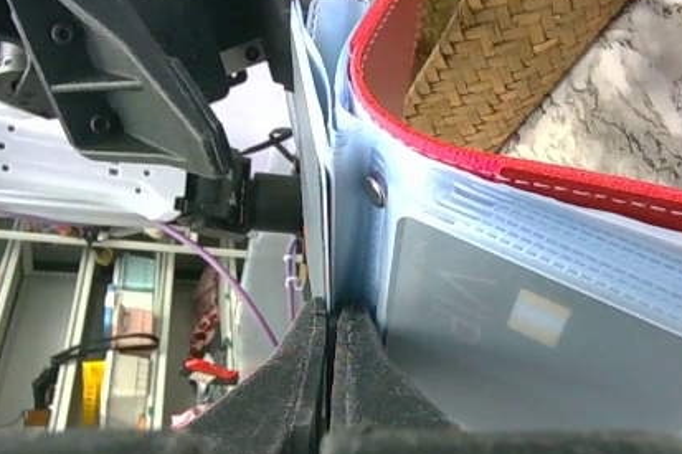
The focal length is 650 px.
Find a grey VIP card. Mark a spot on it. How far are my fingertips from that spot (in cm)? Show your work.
Where the fingertips would meet: at (341, 316), depth ≈ 14.9 cm
Grey VIP card: at (514, 350), depth ≈ 12.1 cm
Ahead = object depth - fingertip depth = 12.1 - 14.9 = -2.8 cm
Right of the fingertips ≈ 3.3 cm
Down from the fingertips ≈ 0.3 cm
Distance = √(ahead² + right² + down²) = √((-2.8)² + 3.3² + 0.3²) = 4.3 cm
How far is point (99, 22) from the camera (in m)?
0.172
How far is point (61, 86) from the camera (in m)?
0.204
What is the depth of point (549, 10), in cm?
23.5
